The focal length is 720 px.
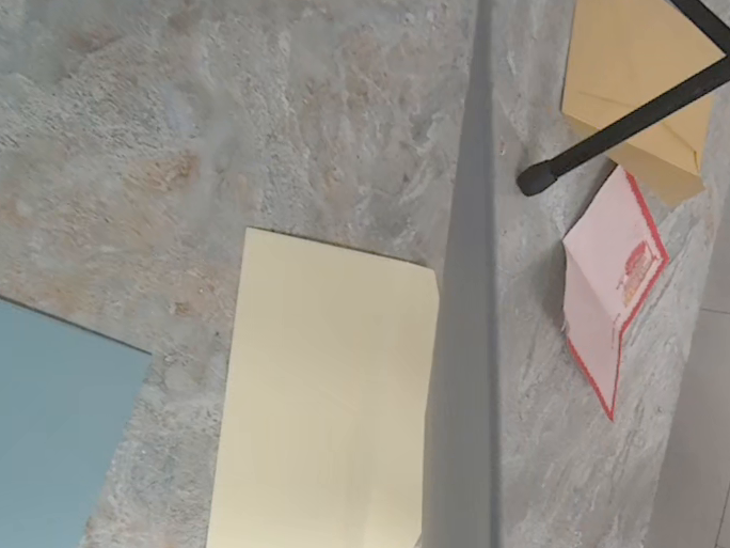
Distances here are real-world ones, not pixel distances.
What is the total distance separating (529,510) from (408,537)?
0.13 m

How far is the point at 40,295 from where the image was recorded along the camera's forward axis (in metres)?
0.33

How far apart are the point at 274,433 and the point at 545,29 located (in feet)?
1.02

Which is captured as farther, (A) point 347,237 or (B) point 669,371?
(B) point 669,371

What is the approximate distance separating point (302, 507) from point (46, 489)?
13.8cm

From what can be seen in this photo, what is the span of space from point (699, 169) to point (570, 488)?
1.016ft

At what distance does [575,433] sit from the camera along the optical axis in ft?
1.91

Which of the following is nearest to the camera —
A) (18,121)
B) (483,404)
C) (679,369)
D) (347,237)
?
(483,404)

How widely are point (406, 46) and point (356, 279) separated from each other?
128 millimetres

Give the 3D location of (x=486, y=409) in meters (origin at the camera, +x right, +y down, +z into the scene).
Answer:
(0.018, 0.019, 0.102)

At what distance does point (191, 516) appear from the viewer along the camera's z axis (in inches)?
15.03

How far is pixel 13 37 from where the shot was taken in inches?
12.58

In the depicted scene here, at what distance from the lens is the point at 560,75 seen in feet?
1.69

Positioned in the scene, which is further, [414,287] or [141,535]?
[414,287]

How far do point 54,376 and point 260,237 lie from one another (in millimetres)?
112

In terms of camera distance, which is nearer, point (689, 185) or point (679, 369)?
point (689, 185)

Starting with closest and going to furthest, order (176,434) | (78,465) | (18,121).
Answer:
(18,121)
(78,465)
(176,434)

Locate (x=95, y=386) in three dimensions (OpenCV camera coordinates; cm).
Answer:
(-11.8, 5.0, 34.8)

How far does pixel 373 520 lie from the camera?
1.496 feet

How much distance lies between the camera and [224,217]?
37.8 centimetres

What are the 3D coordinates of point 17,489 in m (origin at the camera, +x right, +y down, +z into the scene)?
(-0.146, 0.090, 0.333)

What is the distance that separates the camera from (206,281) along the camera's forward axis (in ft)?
1.23

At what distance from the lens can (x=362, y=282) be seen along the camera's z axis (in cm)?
43.0
